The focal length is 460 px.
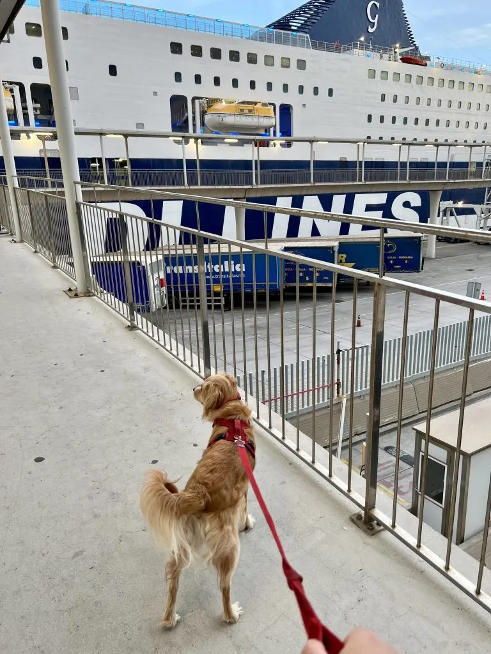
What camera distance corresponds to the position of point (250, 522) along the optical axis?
7.39 feet

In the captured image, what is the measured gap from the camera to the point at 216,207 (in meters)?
24.3

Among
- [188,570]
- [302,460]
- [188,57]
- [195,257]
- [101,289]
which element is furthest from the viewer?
[188,57]

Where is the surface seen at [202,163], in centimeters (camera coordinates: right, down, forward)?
(-254, -961, 2700)

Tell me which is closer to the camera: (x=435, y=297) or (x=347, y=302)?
(x=435, y=297)

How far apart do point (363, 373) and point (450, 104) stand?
34909mm

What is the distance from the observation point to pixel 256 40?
1166 inches

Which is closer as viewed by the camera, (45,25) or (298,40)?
(45,25)

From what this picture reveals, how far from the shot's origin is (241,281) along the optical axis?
11.0 ft

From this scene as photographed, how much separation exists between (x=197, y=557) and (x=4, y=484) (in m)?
1.49

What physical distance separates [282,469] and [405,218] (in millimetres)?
31006

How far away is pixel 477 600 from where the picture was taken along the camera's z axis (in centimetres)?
175

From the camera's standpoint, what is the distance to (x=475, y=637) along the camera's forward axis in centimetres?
167

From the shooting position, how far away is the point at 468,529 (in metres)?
7.06

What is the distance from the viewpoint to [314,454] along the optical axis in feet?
8.69

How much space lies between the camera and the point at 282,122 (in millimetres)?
33125

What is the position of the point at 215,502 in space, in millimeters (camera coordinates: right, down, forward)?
(-110, 648, 1696)

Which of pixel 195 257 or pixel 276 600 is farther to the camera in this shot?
pixel 195 257

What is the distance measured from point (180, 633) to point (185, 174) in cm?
2209

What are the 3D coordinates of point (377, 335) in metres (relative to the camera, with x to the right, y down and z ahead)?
(0.58, 0.04, 2.02)

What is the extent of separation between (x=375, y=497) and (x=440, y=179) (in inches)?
1419

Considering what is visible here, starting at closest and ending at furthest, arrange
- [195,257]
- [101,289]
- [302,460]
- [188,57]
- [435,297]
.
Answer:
[435,297] → [302,460] → [101,289] → [195,257] → [188,57]

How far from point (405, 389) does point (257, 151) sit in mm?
15872
